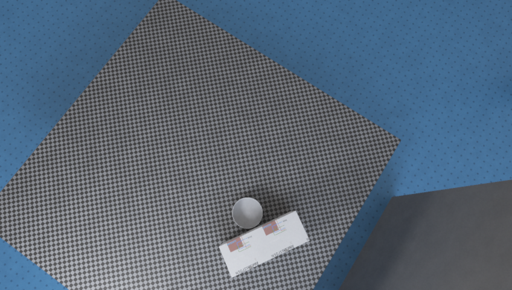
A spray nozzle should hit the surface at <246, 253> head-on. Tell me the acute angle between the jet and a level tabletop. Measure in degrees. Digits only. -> 90
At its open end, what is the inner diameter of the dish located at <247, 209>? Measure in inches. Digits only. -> 3.8
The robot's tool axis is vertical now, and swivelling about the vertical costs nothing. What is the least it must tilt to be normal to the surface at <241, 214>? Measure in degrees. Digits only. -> 0
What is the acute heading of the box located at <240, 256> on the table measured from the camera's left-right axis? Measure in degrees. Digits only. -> 24
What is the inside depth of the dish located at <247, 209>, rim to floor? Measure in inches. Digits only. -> 1.0
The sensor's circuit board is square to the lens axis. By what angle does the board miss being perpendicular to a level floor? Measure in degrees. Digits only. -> 78
